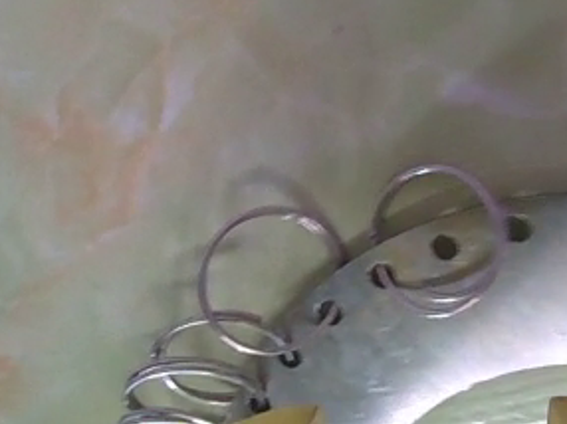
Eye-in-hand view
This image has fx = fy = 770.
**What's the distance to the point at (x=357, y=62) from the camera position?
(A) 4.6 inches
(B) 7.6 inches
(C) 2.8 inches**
A

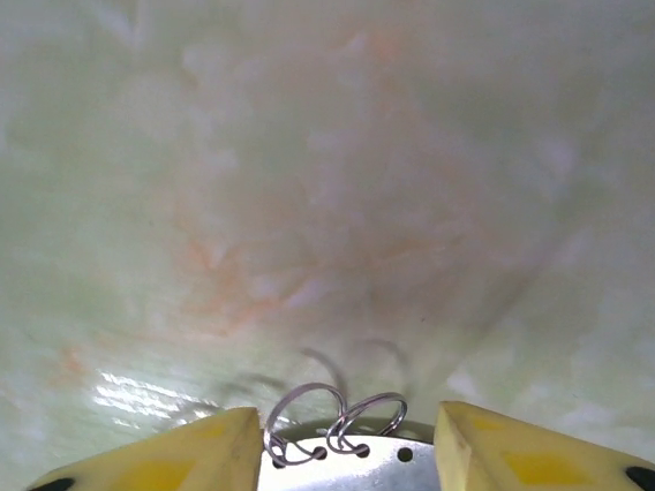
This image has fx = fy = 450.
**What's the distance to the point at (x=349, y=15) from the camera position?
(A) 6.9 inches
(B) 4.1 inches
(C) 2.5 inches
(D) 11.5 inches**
B

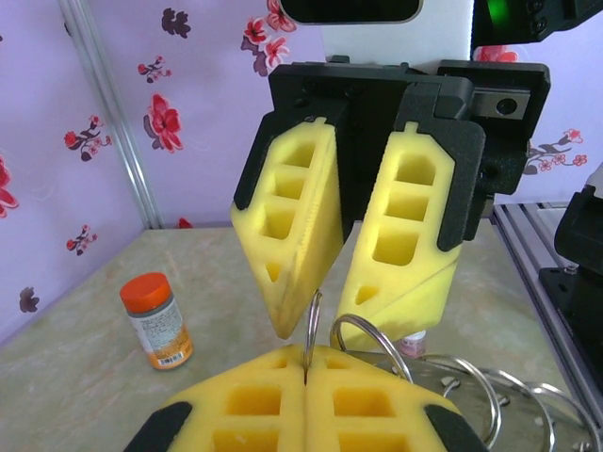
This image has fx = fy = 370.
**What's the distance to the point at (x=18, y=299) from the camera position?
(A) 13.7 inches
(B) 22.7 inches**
B

